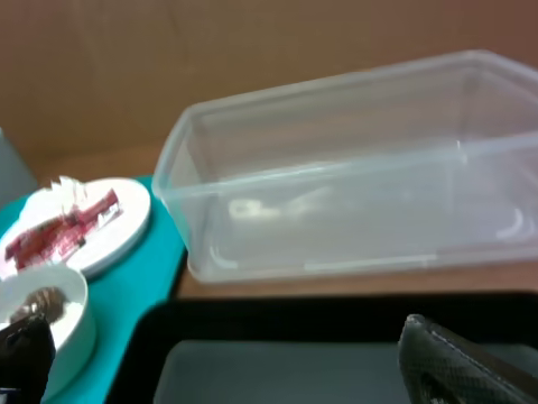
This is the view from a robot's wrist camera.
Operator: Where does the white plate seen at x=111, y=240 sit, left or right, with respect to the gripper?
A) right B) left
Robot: B)
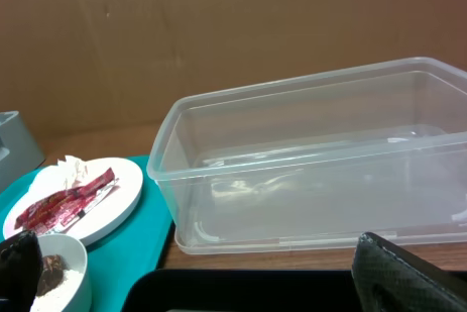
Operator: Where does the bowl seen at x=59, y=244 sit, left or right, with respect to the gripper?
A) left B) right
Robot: A)
